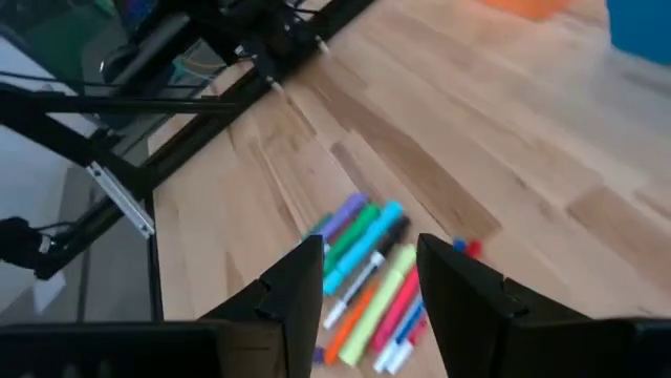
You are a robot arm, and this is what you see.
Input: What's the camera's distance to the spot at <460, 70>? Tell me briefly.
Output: 16.9 in, roughly.
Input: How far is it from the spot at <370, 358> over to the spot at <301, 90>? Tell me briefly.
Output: roughly 16.8 in
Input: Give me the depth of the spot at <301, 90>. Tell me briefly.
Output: Estimated at 22.6 in.
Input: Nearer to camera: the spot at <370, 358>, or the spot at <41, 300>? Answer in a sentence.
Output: The closer one is the spot at <370, 358>.
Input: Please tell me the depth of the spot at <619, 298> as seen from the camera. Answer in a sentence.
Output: Its depth is about 9.8 in.
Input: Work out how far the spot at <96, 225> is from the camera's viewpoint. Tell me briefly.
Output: 25.8 in.
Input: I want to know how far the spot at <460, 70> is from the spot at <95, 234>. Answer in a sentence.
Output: It comes to 28.1 in.
